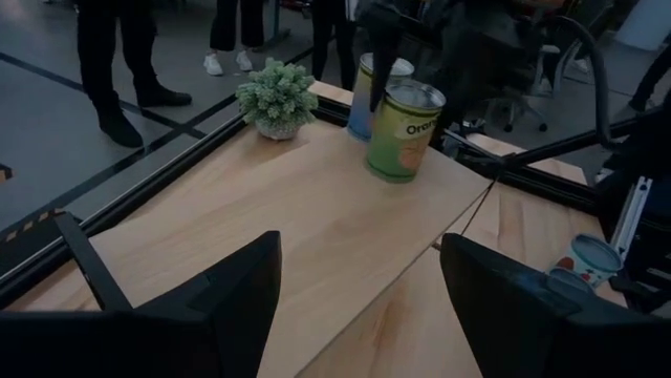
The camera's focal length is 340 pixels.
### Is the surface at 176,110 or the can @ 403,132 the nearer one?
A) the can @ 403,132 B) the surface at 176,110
A

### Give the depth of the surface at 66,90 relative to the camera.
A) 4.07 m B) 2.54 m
B

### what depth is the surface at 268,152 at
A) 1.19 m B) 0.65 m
B

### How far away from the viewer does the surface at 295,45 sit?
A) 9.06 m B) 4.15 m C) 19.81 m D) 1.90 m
B

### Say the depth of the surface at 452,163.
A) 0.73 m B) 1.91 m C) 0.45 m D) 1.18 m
C

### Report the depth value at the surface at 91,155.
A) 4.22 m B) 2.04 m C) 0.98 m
B

